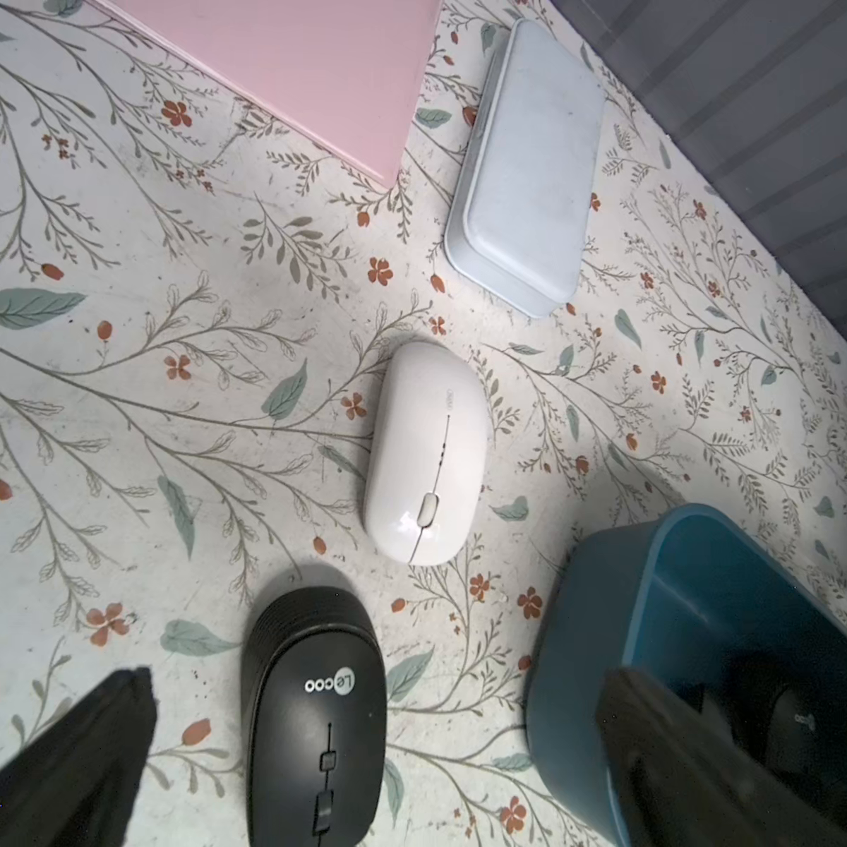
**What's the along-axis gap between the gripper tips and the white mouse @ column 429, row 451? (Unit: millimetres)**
Around 137mm to go.

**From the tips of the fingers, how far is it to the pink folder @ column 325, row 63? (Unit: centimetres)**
Close to 31.6cm.

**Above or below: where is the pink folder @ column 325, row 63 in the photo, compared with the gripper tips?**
In the photo, the pink folder @ column 325, row 63 is above the gripper tips.

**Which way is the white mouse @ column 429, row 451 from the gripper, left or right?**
That's right.

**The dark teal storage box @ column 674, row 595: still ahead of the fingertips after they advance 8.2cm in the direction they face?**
yep

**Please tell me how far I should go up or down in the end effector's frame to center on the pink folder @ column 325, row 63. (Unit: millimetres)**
The up/down offset of the pink folder @ column 325, row 63 from the tool axis, in the gripper frame, is 140mm up.

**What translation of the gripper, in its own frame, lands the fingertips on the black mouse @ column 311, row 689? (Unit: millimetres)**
Using the gripper's own axes, the move from the fingertips to the black mouse @ column 311, row 689 is 23mm left, 81mm down and 58mm forward.

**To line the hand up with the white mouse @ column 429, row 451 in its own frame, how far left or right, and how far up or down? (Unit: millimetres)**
The alignment correction needed for the white mouse @ column 429, row 451 in the tool frame is 29mm right and 27mm down.

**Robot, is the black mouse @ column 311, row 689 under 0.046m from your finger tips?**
nope

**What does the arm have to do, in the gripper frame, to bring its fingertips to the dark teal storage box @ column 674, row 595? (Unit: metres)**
Move the gripper 0.201m right, 0.149m down and 0.170m forward.

